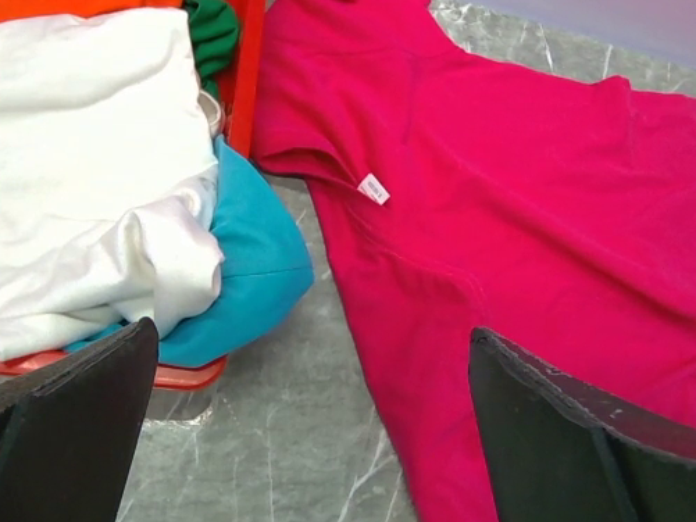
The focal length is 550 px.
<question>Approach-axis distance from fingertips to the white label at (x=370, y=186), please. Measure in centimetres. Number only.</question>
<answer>23.1</answer>
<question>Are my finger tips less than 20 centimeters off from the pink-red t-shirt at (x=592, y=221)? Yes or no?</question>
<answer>No.</answer>
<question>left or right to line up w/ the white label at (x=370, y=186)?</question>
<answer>right</answer>
